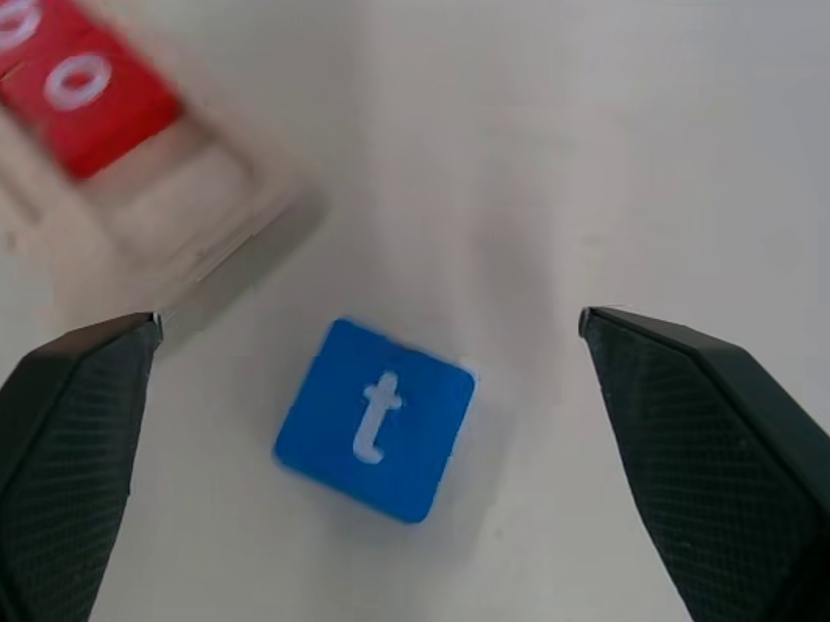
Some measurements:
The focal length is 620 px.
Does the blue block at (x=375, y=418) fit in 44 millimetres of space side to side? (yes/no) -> Yes.
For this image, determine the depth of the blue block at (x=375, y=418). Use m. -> 0.117
